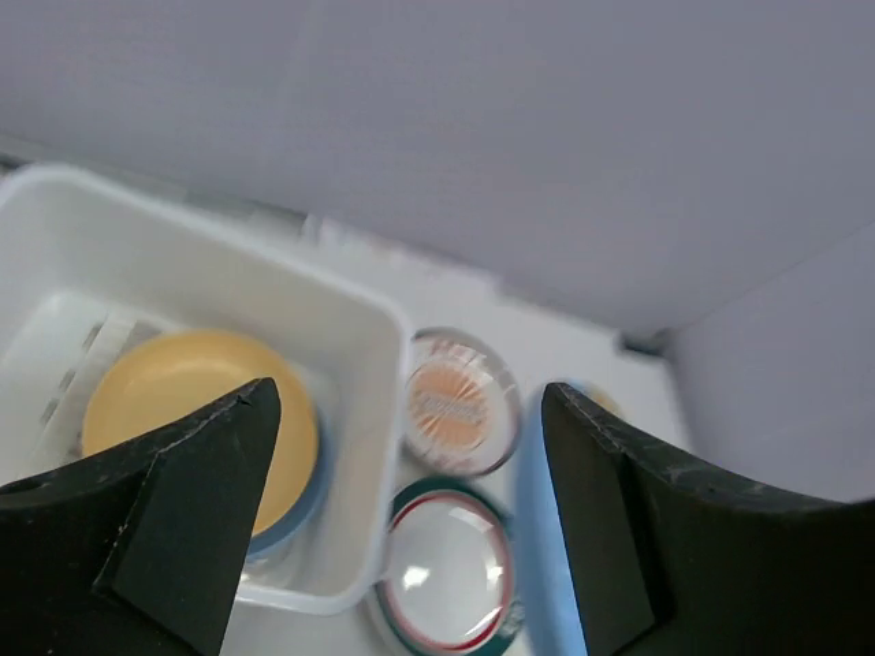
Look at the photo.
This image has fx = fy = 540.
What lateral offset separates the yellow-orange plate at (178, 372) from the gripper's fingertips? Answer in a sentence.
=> The lateral shift required before the jaws line up with the yellow-orange plate is 9.2 inches to the left.
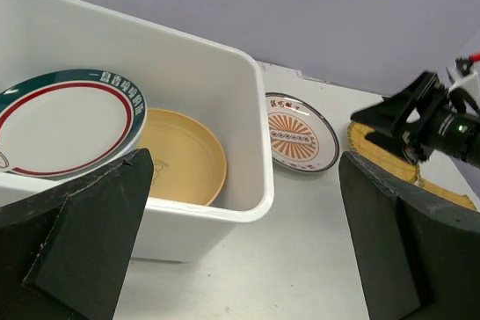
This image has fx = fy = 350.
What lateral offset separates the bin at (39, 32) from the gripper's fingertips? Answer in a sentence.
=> The lateral shift required before the jaws line up with the bin is 11.1 inches to the left.
